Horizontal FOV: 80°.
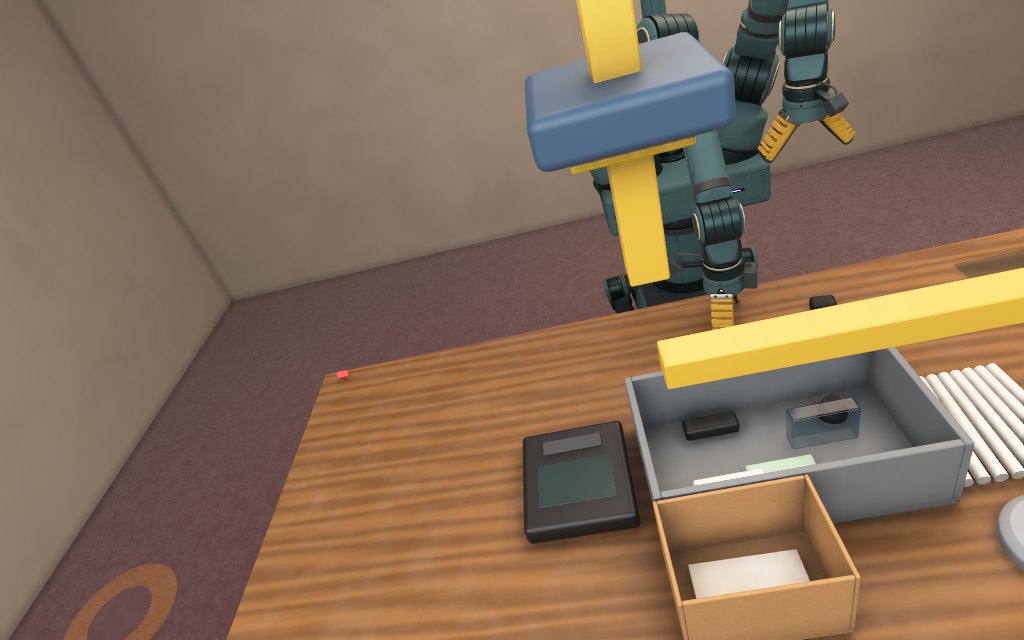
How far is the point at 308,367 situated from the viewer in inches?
108.81

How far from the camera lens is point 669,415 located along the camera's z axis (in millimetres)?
948

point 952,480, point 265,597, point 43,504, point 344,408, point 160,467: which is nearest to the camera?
point 952,480

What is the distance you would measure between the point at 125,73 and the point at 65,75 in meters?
0.227

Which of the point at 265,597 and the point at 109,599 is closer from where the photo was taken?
the point at 265,597

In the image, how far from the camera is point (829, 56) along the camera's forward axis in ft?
8.978

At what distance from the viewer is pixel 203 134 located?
295.0 cm

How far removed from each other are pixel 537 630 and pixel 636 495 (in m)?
0.230

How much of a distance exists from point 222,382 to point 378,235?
41.65 inches

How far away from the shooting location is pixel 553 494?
34.32 inches

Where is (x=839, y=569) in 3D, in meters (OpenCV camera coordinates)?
(0.348, 0.265, 0.653)

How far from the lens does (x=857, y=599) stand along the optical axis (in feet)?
2.060

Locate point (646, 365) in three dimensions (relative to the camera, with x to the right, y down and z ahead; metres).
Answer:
(0.237, 0.080, 1.085)

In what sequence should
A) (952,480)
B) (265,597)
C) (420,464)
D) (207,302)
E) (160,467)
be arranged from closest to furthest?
(952,480) → (265,597) → (420,464) → (160,467) → (207,302)

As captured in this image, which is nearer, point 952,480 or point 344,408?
point 952,480

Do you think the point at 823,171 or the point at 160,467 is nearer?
the point at 160,467

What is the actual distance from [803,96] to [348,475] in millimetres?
973

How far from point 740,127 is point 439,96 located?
1.788 metres

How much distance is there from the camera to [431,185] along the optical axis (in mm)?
3101

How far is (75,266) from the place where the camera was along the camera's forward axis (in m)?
2.516

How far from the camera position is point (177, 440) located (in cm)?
258.2

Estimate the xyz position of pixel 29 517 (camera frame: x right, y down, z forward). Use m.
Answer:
(-1.657, 0.678, 2.113)

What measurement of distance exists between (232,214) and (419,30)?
1371mm
